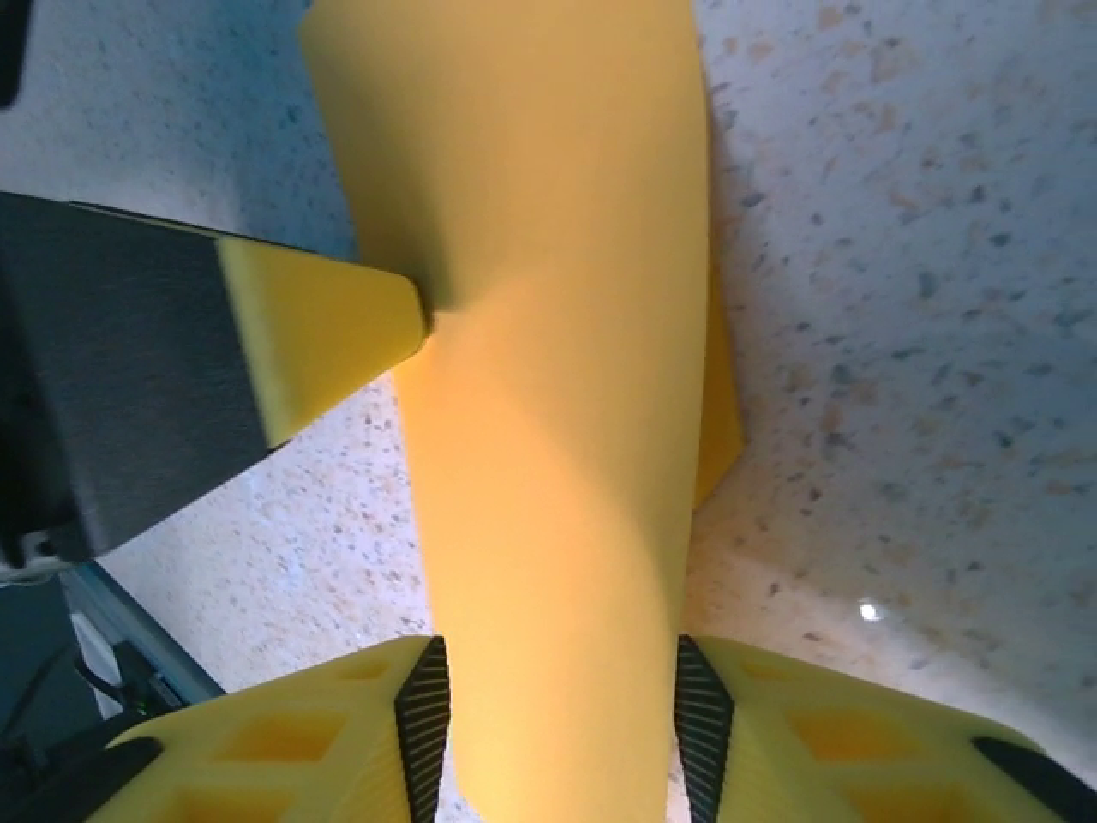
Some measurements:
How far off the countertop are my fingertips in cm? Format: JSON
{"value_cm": 3.6}
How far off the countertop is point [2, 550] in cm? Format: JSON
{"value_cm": 8.3}
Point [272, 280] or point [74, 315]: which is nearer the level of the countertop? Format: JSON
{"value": "point [272, 280]"}
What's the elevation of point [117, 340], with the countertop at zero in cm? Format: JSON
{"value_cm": 6.3}
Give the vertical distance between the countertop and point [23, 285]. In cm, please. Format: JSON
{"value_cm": 7.2}
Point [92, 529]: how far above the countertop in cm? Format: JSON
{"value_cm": 7.2}
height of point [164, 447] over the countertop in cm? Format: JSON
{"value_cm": 6.1}
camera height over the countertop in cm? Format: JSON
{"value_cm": 9.3}
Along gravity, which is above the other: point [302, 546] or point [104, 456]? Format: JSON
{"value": "point [104, 456]"}
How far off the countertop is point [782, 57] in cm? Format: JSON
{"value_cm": 0.0}
